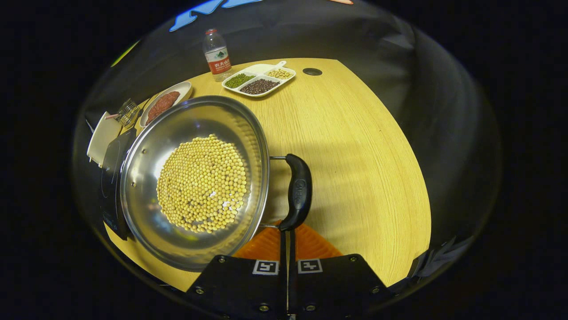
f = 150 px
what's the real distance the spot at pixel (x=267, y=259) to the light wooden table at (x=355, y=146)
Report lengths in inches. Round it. 8
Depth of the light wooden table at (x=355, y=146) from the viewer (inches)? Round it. 8
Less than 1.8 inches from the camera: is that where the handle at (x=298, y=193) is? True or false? false
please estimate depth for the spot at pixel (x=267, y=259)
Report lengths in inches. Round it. 3
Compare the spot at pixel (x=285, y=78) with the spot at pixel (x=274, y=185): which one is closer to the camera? spot at pixel (x=274, y=185)
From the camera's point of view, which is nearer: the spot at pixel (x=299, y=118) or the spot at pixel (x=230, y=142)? spot at pixel (x=230, y=142)
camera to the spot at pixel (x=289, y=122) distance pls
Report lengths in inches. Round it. 9
